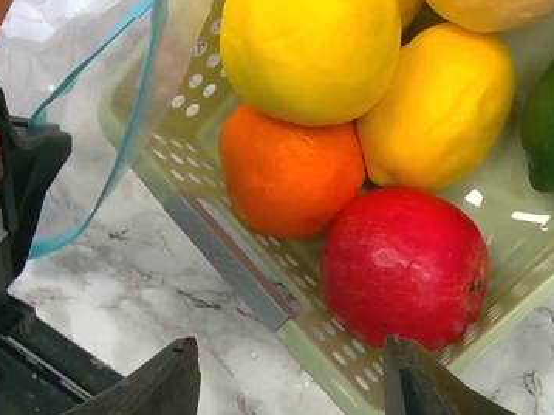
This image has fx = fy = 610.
With col = int(2 * x / width), which index would the red apple near [403, 256] get, column 1 or column 0?
column 1
If the image were rotated by two quarter turns, would the red apple near [403, 256] sit on the right or left?
left
